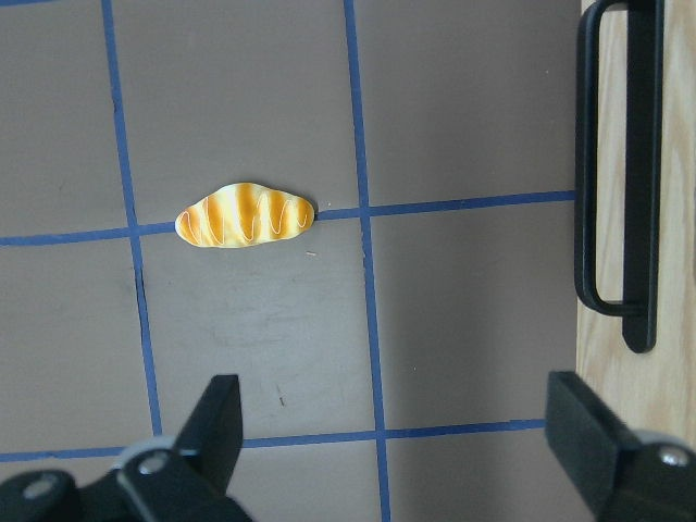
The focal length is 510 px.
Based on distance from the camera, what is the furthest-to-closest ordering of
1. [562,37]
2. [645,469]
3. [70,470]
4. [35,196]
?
[70,470] > [35,196] > [562,37] > [645,469]

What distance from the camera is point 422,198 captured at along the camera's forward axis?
0.514m

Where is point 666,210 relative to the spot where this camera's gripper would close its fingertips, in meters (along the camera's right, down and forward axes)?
(0.145, -0.063, 0.097)

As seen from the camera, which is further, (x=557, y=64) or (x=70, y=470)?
(x=70, y=470)

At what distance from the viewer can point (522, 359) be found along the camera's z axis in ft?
1.742

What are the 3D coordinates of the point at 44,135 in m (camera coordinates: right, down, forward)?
(-0.319, -0.126, 0.517)

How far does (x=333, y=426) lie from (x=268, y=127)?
32.0 centimetres

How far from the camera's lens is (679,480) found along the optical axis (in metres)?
0.092

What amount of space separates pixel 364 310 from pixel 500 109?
0.243 meters

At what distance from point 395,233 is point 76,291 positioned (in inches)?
13.40

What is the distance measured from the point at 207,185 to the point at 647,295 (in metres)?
0.407

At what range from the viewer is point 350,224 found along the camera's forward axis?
0.519 metres

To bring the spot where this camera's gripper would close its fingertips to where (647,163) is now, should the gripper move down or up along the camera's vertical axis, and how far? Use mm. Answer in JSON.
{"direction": "up", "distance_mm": 88}

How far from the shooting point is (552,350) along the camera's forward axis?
0.529 m

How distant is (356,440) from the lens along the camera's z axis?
1.793ft

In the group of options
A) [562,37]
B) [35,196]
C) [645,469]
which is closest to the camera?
[645,469]

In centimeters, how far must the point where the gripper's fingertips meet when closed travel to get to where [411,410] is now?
40.3

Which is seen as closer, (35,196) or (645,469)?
(645,469)

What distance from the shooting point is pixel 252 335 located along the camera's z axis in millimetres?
536

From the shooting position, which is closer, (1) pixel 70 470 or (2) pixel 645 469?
(2) pixel 645 469

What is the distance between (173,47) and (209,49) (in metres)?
0.036

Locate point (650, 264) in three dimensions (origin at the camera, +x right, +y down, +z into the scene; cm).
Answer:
(15.3, 0.3, 26.4)

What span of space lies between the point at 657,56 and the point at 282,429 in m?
0.470

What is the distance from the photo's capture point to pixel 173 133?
51.4 centimetres

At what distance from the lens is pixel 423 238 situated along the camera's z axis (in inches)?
20.42

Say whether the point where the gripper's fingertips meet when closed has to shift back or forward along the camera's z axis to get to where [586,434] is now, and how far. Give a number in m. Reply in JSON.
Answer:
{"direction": "back", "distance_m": 0.040}

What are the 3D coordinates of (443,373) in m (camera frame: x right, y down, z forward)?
(0.091, 0.120, 0.535)
